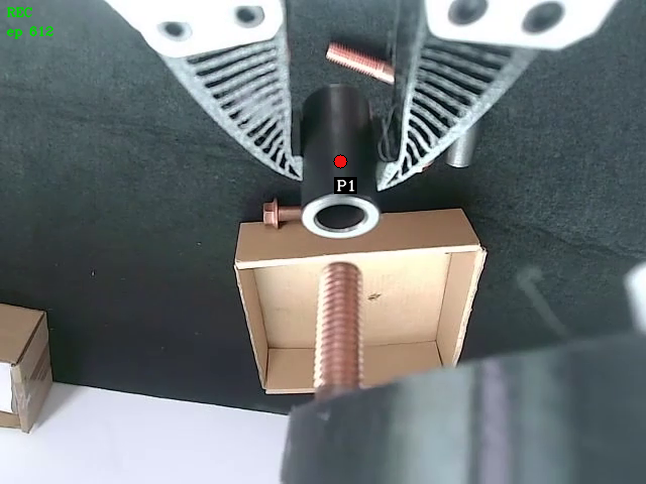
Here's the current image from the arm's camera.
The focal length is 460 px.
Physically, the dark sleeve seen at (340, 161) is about 4.1 cm in length.
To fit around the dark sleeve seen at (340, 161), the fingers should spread 1.9 cm.
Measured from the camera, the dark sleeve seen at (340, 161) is 11.1 cm away.
